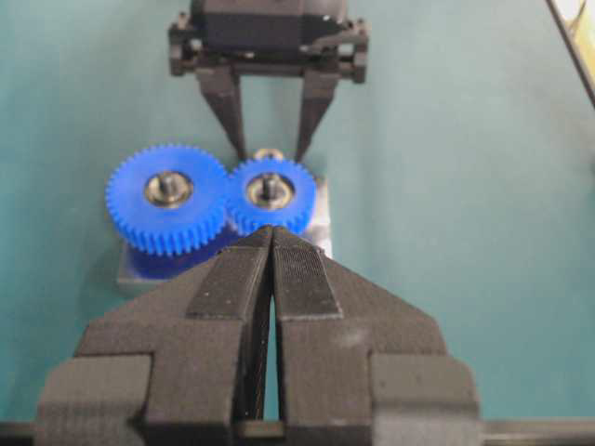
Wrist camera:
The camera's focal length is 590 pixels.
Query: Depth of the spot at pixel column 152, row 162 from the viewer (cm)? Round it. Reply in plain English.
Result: Looking through the camera, the spot at pixel column 152, row 162 is about 42cm away.
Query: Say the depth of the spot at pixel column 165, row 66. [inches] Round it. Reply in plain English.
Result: The spot at pixel column 165, row 66 appears at a camera distance of 23in.
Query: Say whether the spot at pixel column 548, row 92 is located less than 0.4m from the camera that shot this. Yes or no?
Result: no
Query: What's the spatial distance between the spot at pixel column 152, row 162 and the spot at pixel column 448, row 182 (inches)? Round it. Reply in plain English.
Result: Measured in 3D, the distance from the spot at pixel column 152, row 162 to the spot at pixel column 448, row 182 is 10in.
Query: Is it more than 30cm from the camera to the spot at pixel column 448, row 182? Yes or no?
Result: yes
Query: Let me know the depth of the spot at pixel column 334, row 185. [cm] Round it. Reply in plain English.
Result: The spot at pixel column 334, row 185 sits 50cm from the camera.
